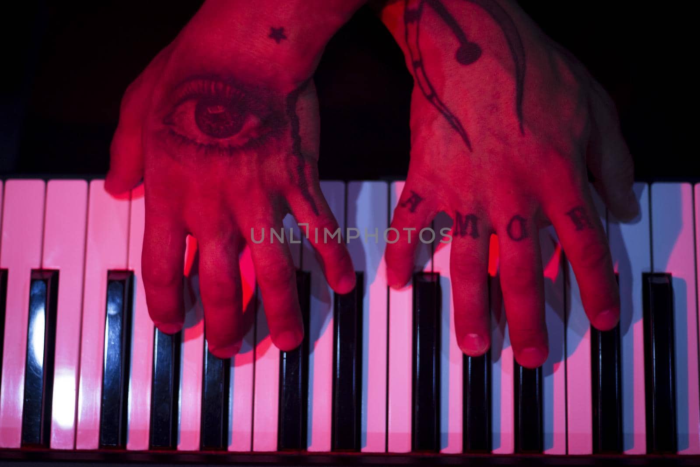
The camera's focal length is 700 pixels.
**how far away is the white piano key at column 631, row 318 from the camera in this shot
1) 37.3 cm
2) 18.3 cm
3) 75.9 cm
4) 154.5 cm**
1

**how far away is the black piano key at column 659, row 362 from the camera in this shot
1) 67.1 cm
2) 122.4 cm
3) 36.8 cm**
3

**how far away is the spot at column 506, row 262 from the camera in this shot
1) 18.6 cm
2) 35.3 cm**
2

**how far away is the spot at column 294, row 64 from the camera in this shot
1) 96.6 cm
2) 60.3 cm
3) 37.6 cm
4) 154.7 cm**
3

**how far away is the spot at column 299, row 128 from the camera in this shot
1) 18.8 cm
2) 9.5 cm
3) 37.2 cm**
3

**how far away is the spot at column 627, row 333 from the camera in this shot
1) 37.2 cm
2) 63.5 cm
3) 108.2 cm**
1

